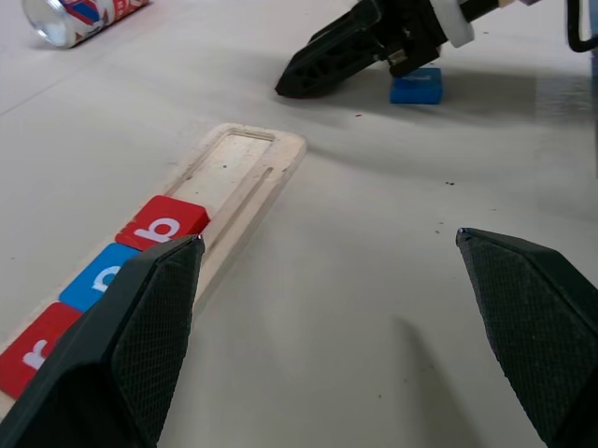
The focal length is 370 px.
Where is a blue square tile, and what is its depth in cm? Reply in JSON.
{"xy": [418, 84], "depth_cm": 21.8}
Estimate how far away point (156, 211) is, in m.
0.166
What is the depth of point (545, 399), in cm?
6.6
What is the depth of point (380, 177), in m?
0.180
